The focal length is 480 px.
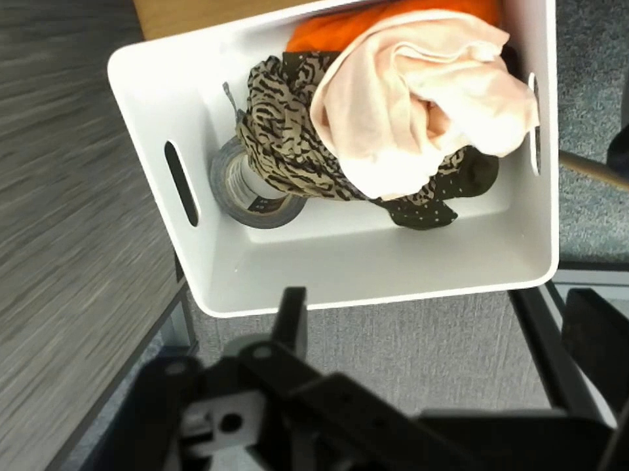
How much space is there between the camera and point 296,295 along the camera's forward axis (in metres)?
0.150

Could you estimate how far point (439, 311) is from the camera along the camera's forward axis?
4.551 ft

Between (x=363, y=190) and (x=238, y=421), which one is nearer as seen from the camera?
(x=238, y=421)

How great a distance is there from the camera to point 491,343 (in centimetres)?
140.6

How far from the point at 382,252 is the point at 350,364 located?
3.324ft

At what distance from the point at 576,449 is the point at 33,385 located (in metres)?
0.876

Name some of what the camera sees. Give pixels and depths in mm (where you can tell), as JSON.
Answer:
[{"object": "white bin", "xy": [384, 261], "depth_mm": 571}, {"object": "ring-shaped tape roll", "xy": [234, 203]}]

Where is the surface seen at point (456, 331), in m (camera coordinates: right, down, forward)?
(0.423, 0.287, 1.406)

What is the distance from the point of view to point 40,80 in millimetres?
717

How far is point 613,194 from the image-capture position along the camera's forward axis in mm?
1236

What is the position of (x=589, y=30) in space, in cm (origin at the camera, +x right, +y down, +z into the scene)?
(64.3, -48.1, 108.7)

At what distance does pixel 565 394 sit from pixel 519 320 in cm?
30.2

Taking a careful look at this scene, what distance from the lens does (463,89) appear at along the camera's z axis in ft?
1.360

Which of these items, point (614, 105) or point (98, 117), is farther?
point (614, 105)

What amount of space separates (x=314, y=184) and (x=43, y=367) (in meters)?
0.574

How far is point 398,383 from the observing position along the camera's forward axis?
1.527 metres

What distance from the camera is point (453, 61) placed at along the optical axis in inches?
16.39

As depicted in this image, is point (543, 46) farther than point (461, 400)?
No
